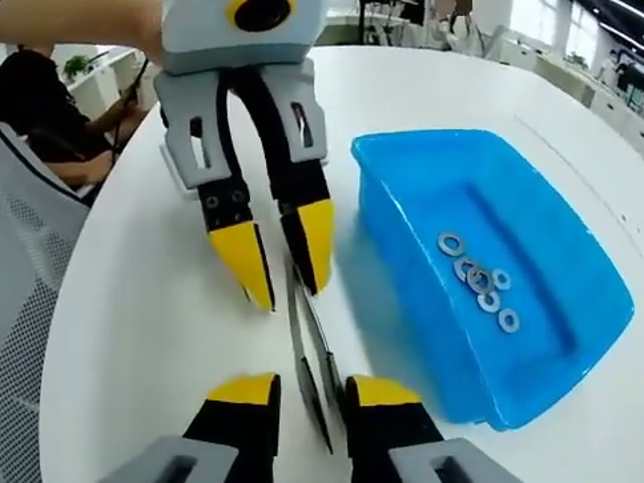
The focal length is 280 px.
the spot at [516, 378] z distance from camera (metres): 0.111
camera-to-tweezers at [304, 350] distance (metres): 0.133
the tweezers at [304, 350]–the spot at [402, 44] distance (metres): 2.464
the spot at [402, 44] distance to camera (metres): 1.820
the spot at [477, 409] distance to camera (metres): 0.081
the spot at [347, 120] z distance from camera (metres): 0.292
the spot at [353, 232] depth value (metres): 0.184
